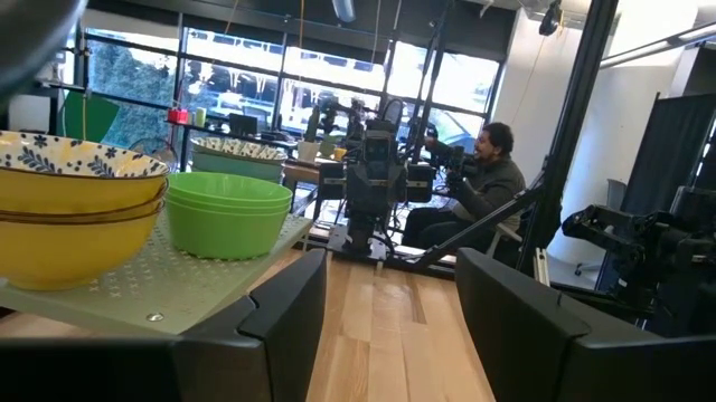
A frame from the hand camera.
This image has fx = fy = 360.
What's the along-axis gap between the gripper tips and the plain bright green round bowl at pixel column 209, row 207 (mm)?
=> 175 mm
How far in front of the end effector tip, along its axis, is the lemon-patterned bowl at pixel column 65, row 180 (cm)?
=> 8.4 cm
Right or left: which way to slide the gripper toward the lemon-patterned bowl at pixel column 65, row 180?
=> left
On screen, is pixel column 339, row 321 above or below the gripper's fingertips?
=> below
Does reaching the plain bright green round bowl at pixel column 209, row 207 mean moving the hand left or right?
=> left
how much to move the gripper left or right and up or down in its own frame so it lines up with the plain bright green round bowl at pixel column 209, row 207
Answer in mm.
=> left 132 mm, then down 45 mm
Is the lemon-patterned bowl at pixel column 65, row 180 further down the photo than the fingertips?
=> no
